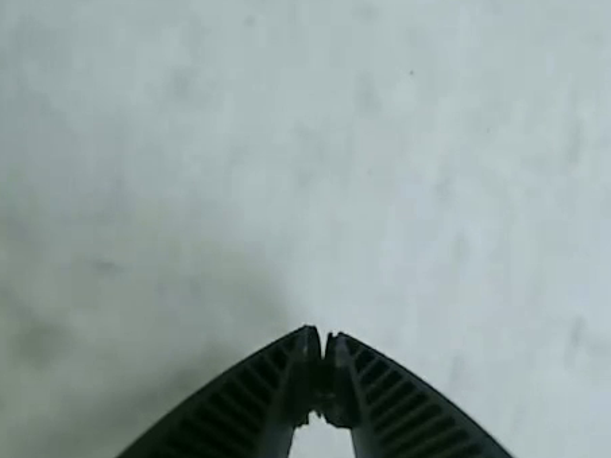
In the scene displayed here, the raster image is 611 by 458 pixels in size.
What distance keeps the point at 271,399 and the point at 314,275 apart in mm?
45

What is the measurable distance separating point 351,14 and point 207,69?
0.040 m

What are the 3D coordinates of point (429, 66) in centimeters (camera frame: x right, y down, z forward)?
(3.3, -4.3, 16.0)

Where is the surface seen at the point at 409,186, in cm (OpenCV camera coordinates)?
(2.7, -1.1, 15.7)

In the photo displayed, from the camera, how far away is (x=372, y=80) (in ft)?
0.514

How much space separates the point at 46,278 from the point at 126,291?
0.62 inches

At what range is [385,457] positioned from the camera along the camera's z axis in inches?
3.57

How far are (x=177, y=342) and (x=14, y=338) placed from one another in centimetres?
3.2

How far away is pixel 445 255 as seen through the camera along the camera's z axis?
0.158 meters

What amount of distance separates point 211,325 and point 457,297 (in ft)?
0.211

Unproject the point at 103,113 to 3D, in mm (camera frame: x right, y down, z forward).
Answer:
(-44, -25, 139)

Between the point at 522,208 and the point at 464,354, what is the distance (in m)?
0.044

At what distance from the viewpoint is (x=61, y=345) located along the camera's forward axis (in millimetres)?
132

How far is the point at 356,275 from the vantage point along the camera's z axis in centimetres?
15.1

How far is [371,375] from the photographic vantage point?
0.373 ft

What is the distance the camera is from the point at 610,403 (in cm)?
16.8

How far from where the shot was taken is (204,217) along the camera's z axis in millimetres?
142

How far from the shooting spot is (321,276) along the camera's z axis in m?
0.149
